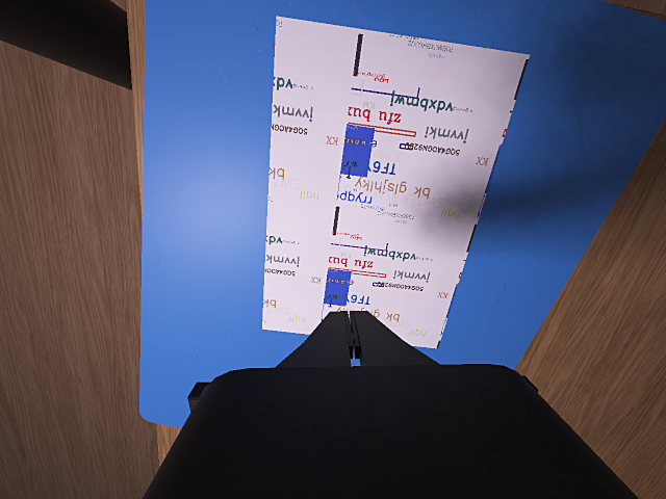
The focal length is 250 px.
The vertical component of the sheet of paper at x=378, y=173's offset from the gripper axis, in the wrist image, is 6.6 cm up.
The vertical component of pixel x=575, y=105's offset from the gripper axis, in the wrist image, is 12.3 cm up.
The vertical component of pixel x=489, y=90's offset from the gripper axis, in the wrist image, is 13.4 cm up.
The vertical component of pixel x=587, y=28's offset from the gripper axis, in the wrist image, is 17.8 cm up.
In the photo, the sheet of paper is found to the right of the gripper.
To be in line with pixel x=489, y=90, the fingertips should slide 13.0 cm right.
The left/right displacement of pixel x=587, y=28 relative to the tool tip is 20.0 cm right.
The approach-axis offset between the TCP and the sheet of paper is 13.9 cm.
